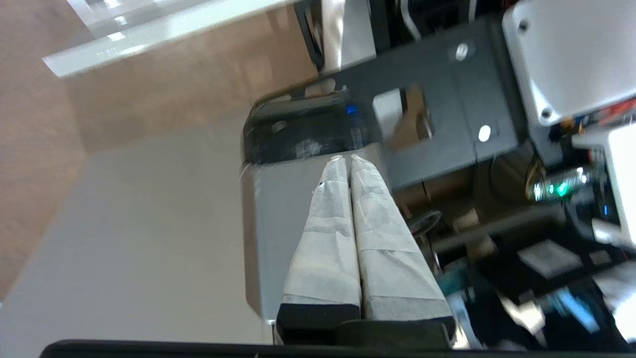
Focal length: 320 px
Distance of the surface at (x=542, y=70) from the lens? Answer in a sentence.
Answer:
The depth is 33.1 centimetres.
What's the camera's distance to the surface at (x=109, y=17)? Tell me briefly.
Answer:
Around 33.4 centimetres.
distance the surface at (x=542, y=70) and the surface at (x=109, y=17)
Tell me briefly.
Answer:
Just about 45.3 centimetres.
